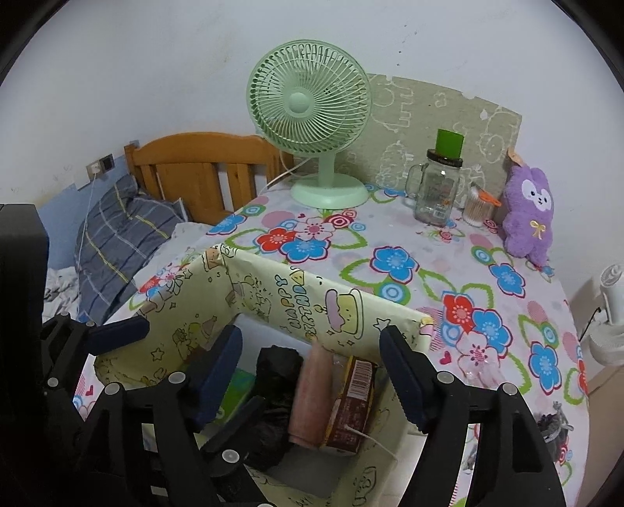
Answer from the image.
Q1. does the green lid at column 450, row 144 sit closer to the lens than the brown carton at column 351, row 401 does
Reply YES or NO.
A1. NO

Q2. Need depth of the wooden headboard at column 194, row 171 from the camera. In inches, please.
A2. about 30.0 in

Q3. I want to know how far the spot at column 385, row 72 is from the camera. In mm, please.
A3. about 388 mm

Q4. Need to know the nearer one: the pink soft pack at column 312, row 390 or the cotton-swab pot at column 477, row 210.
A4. the pink soft pack

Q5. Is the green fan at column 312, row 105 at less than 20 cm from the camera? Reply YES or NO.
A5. NO

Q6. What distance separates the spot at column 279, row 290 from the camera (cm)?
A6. about 19.9 cm

